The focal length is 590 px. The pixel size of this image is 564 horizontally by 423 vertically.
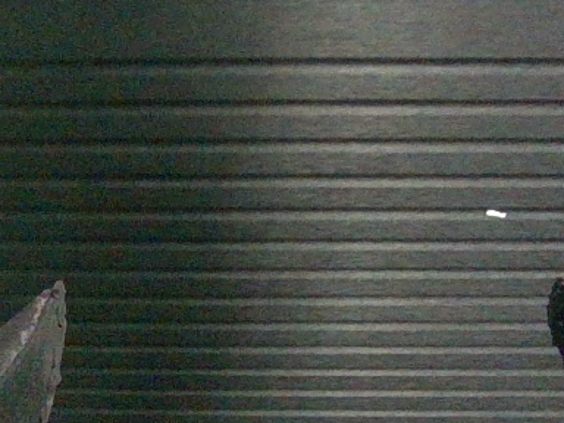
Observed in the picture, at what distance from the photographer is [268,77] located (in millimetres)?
296

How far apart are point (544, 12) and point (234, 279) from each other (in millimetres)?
220

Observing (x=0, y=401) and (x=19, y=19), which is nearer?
(x=0, y=401)

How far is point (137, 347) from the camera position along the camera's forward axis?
0.390 meters

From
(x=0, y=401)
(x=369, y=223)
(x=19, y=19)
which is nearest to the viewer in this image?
(x=0, y=401)

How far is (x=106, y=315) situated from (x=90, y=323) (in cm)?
1.4

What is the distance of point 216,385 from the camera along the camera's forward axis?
0.416 meters

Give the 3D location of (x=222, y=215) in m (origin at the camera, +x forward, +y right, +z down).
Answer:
(0.336, -0.034, 0.002)

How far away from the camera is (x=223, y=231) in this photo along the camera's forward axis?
0.341 m

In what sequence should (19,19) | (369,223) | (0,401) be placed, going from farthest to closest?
(369,223), (19,19), (0,401)

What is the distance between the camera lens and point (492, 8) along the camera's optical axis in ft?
0.911

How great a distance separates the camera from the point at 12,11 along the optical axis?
269 millimetres

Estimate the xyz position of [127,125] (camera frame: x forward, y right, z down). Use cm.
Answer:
(30.6, -8.2, -4.5)

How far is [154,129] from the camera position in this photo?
1.009 ft

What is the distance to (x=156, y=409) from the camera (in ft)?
1.373

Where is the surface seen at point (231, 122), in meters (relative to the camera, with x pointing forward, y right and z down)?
(0.309, -0.027, -0.047)

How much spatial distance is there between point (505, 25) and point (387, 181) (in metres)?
0.100

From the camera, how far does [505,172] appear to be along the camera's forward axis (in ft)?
1.090

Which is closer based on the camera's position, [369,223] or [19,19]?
[19,19]

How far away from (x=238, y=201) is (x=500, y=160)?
0.145 metres

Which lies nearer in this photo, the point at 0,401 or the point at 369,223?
the point at 0,401

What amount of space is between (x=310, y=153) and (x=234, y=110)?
48 mm

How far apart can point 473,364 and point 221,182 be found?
0.720ft
